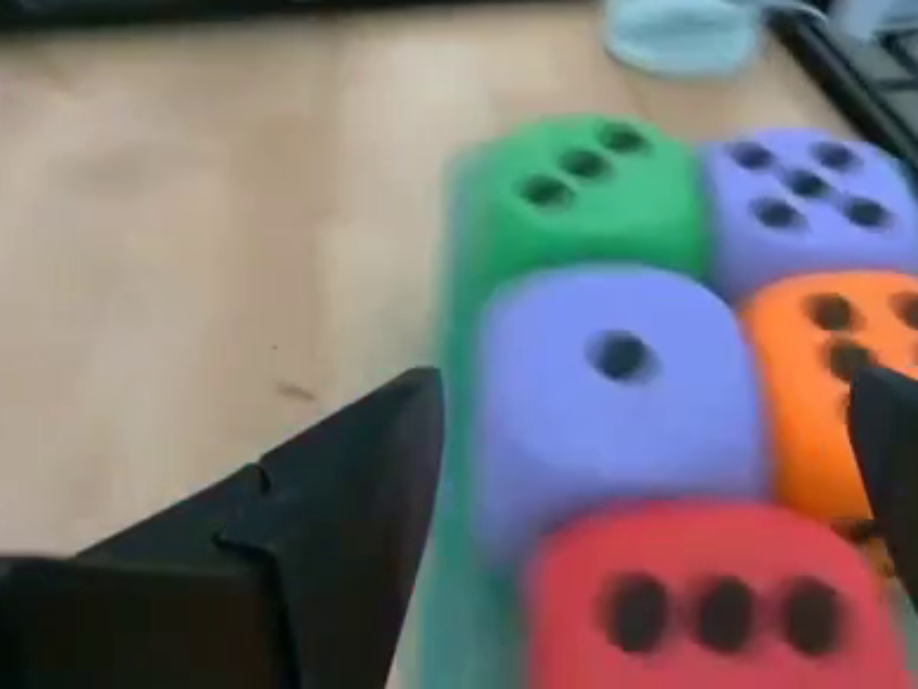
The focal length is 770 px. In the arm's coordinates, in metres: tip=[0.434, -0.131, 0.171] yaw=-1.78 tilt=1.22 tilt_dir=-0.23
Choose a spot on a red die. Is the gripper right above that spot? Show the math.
Red die: at (694, 595)
Spot straight below the gripper: (603, 632)
Error right in the picture: about 0.020 m
Error up in the picture: about 0.008 m
Picture right, in the arm's axes = (cos(yaw), sin(yaw)) = (cos(-1.78), sin(-1.78)) = (-0.208, -0.978)
Picture up, in the arm's axes = (-sin(yaw), cos(yaw)) = (0.978, -0.208)
Move = error right * picture right + error up * picture up = 0.020 * (-0.208, -0.978) + 0.008 * (0.978, -0.208) = (0.004, -0.021) m
Target = tip + move = (0.434, -0.131) + (0.004, -0.021) = (0.438, -0.152) m
Length of the move = sqrt(0.004^2 + (-0.021)^2) = 0.021 m
Lined up (within 0.02 m)? 0.021 >= 0.02, so no
